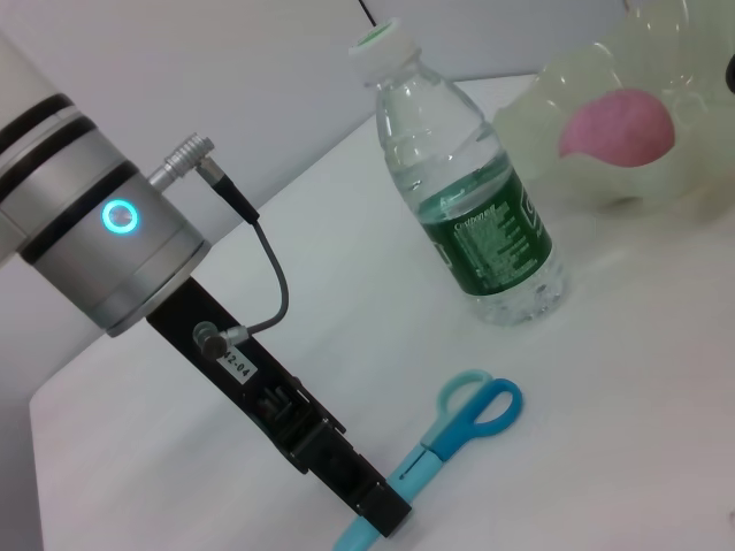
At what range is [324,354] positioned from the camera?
1.645 feet

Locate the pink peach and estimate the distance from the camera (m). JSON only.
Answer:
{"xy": [614, 123], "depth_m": 0.417}

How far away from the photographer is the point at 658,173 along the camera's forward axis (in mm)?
379

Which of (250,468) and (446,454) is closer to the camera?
(446,454)

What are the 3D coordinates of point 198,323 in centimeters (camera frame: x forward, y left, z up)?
(30.2, 7.3, -2.1)

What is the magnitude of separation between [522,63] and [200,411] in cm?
46.8

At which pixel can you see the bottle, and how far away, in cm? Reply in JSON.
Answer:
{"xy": [482, 219], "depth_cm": 36.4}

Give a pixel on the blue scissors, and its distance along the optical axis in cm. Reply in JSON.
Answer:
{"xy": [459, 426], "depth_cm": 35.5}

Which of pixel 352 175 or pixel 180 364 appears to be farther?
pixel 352 175

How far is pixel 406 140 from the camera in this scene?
0.355 m

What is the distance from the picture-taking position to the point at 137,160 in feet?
2.715

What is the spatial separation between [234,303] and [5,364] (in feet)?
0.998

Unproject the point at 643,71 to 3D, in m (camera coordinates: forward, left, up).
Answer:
(0.520, -0.205, 0.151)

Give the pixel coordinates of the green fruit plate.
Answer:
(596,91)

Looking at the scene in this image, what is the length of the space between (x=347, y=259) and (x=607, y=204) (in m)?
0.236

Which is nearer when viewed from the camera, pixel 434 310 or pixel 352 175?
pixel 434 310

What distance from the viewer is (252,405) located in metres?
0.305

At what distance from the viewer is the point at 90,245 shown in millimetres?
267

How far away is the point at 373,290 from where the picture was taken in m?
0.537

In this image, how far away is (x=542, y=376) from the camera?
360 mm

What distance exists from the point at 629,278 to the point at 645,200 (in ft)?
0.244
